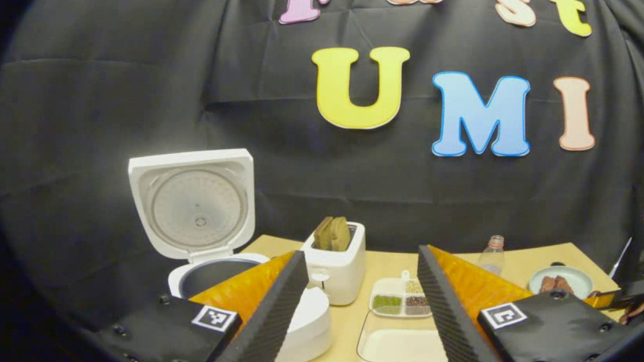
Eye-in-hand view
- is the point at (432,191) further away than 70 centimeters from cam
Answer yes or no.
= Yes.
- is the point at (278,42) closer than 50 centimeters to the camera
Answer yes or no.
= No.
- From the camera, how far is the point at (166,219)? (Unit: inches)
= 18.0
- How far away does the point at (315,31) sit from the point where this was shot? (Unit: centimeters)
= 85.8
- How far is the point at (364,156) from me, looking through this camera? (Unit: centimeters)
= 91.8
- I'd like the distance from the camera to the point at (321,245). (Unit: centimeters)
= 65.3
